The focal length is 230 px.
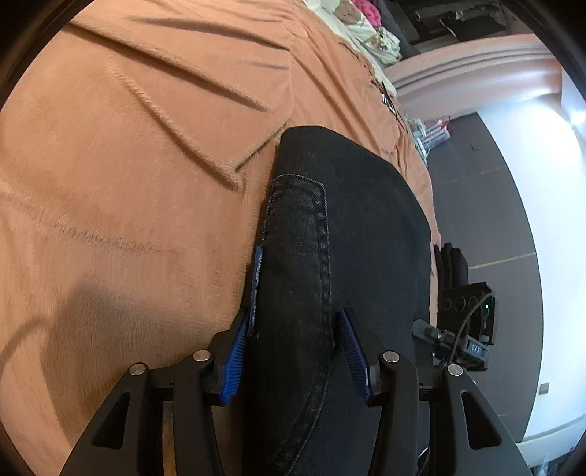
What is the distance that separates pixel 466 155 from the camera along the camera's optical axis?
1236mm

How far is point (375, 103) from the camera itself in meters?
0.406

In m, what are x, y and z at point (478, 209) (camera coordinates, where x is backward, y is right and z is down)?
(-1.175, 1.302, -0.303)

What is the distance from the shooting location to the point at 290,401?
0.283 feet

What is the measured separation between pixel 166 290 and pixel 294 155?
0.363 feet

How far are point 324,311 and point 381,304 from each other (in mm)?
65

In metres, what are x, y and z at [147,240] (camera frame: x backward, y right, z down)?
(-0.080, -0.062, -0.005)

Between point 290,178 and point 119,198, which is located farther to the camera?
point 290,178

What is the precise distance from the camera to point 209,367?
0.225 feet

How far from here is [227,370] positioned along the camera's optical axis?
68 mm

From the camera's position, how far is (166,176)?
90mm

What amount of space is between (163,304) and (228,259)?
40 mm

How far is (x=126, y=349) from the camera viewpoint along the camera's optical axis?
0.212 ft

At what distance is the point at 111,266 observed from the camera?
0.219ft

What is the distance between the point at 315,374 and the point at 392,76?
164.5 cm

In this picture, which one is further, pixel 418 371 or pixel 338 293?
pixel 338 293

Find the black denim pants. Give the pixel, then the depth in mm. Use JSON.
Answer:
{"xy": [337, 234], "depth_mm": 134}

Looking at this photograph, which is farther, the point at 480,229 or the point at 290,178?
the point at 480,229
